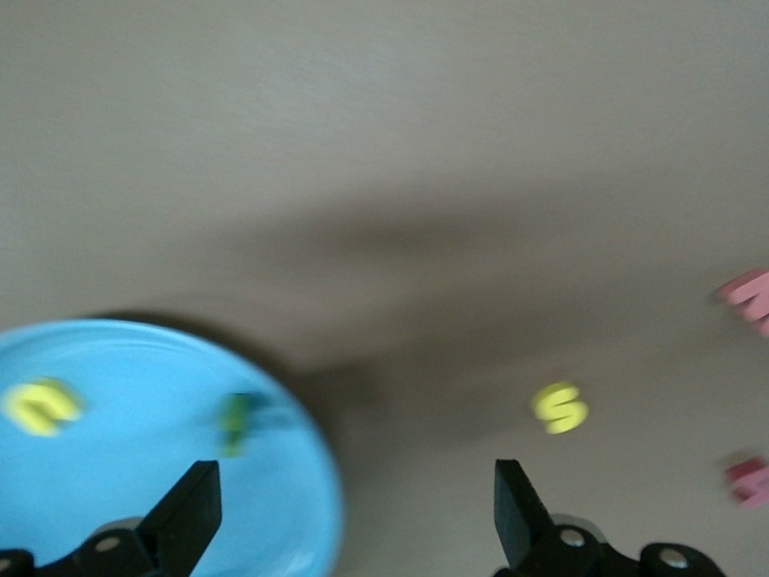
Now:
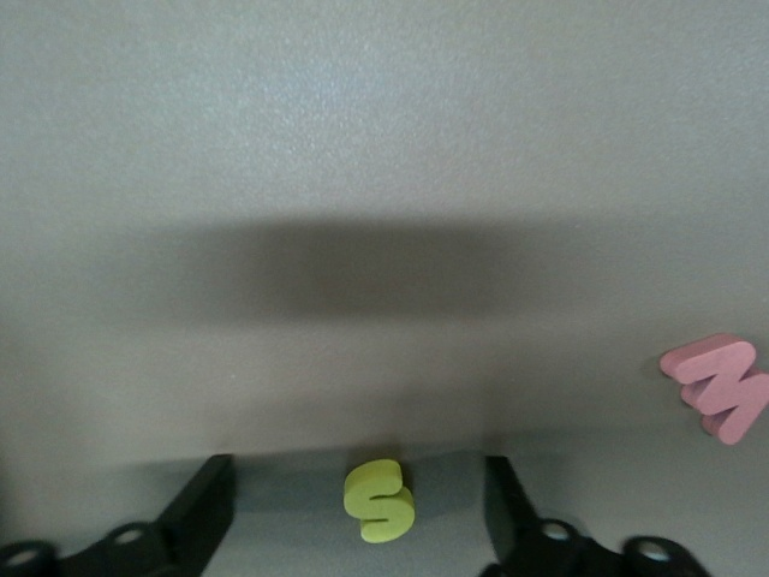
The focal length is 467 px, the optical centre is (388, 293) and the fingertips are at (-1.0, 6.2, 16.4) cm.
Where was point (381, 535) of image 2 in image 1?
[563, 427]
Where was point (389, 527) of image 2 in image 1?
[568, 421]
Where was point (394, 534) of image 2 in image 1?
[571, 425]
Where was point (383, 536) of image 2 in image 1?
[565, 427]
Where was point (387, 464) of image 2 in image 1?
[563, 384]
